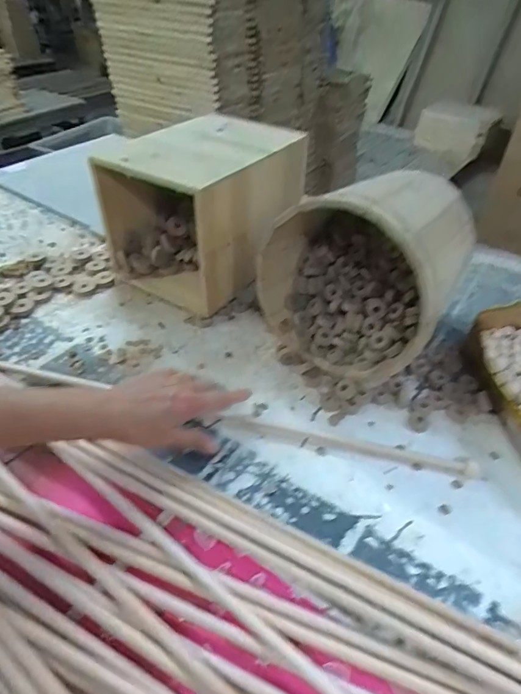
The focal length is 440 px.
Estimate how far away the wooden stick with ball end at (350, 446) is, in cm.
50.1
